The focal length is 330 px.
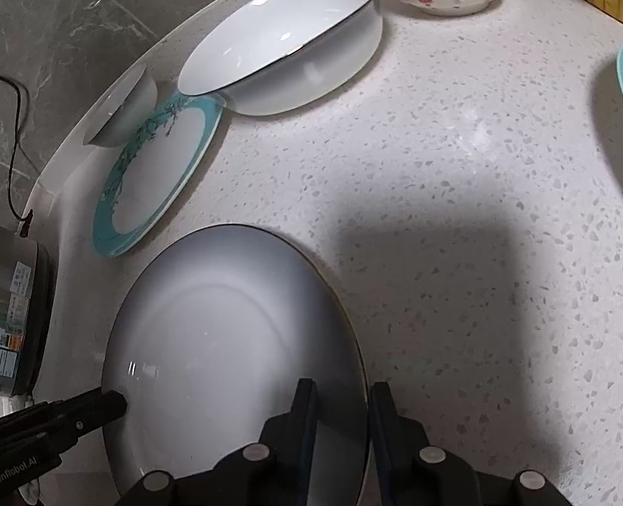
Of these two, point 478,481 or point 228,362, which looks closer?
point 478,481

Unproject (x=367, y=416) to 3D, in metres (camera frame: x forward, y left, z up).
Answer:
(0.106, -0.019, -0.057)

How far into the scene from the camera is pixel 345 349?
121mm

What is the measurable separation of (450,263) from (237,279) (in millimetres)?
102

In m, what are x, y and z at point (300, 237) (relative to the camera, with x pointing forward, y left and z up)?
(0.170, 0.005, 0.008)

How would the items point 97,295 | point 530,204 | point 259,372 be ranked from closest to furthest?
1. point 530,204
2. point 259,372
3. point 97,295

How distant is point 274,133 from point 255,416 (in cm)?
17.4

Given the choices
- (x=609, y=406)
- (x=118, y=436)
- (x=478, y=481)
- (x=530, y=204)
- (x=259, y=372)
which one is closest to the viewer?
(x=478, y=481)

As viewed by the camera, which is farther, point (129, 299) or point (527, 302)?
point (129, 299)

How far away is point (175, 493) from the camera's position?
57 millimetres

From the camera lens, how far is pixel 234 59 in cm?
23.2

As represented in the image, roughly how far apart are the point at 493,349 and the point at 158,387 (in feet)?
0.606

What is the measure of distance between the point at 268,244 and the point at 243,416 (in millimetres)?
83

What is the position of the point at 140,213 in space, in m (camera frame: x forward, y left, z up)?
(0.267, 0.152, 0.040)

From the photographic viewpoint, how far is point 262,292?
0.507 feet

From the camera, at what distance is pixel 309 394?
103mm

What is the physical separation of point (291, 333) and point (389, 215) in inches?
2.74

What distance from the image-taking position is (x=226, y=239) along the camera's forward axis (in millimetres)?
174

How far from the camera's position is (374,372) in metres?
0.127

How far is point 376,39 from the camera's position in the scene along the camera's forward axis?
0.174m

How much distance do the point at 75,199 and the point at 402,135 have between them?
1.725 feet

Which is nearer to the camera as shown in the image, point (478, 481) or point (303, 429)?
point (478, 481)

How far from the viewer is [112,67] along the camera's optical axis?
362mm
